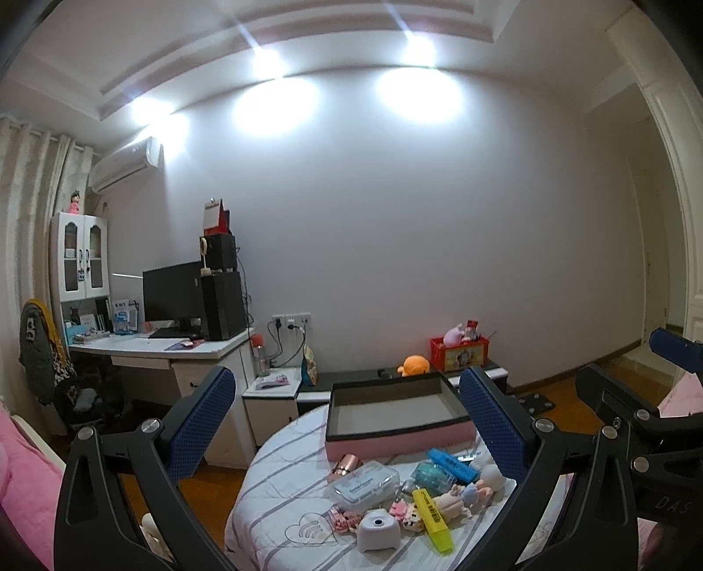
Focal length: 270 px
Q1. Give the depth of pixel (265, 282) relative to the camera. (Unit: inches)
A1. 65.2

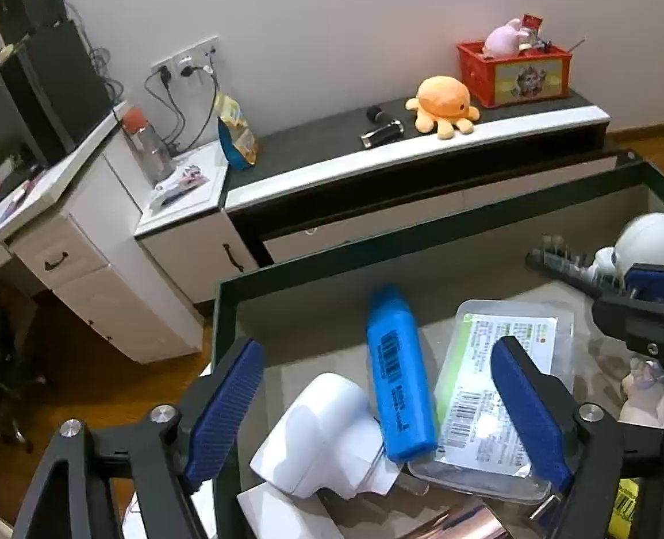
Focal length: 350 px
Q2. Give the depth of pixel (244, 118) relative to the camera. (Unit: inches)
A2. 42.8

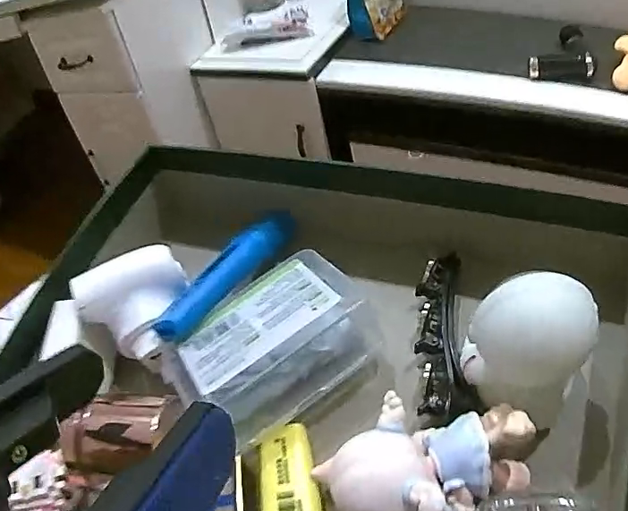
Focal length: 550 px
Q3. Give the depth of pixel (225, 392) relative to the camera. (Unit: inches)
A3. 8.5

